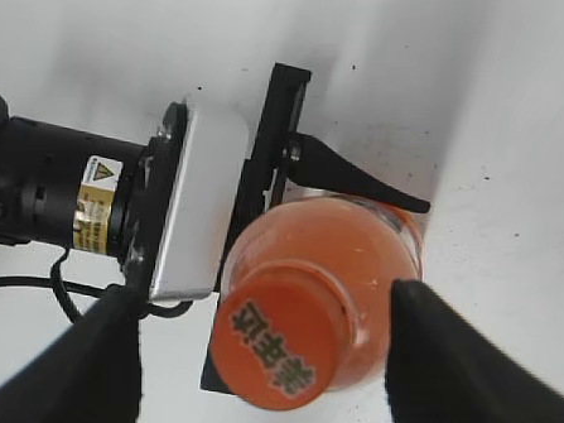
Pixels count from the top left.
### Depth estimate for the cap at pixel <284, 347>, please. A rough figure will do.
5 inches

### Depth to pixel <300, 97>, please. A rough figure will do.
12 inches

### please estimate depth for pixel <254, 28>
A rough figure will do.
15 inches

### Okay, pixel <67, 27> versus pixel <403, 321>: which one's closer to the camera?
Pixel <403, 321>

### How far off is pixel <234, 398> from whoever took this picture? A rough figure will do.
15 inches

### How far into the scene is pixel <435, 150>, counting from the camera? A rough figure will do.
14 inches

